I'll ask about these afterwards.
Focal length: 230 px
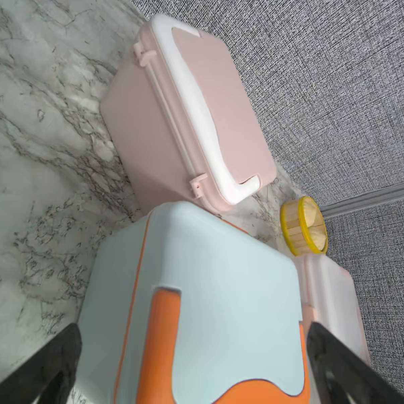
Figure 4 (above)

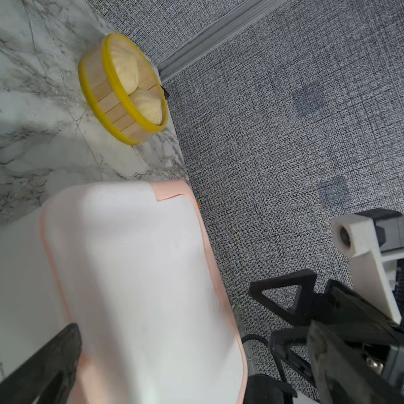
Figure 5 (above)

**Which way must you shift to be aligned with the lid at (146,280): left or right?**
left

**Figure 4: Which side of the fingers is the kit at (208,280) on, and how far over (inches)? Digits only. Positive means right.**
0.6

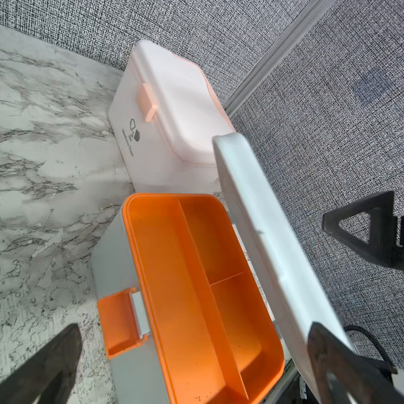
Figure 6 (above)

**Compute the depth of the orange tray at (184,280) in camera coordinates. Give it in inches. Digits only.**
9.6

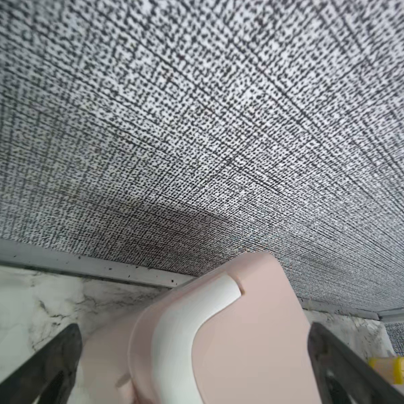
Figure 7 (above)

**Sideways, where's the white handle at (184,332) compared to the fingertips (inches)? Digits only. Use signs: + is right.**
-0.1

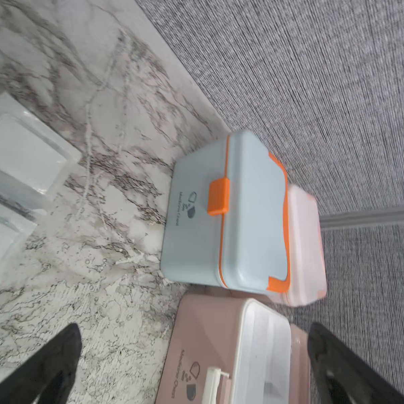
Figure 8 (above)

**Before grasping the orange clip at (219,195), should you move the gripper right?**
Yes

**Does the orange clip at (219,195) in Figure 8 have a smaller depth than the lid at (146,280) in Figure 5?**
No

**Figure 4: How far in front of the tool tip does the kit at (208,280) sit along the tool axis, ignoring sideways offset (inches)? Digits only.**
2.7

